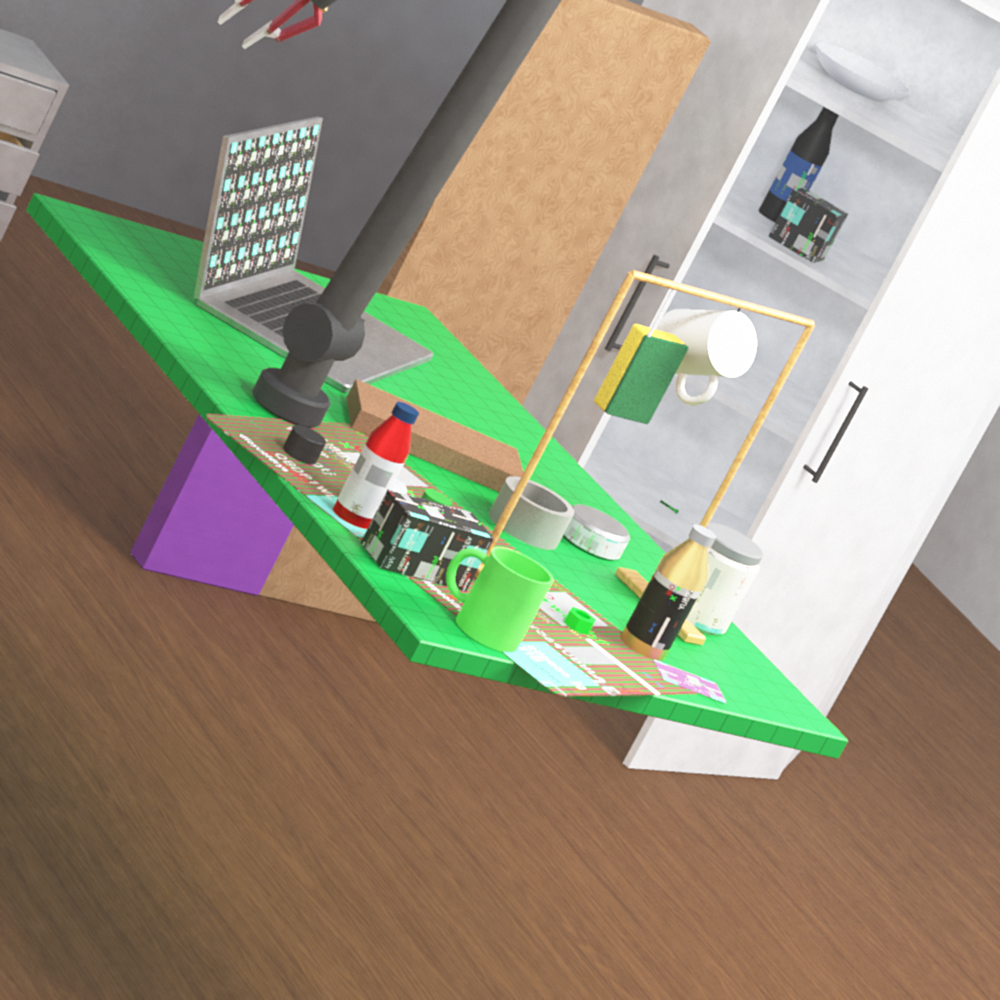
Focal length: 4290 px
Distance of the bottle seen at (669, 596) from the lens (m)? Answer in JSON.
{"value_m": 5.03}
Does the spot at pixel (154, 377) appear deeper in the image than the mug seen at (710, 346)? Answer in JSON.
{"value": true}
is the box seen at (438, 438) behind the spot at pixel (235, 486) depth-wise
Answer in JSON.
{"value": false}
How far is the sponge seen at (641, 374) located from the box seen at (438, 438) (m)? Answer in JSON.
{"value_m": 0.42}
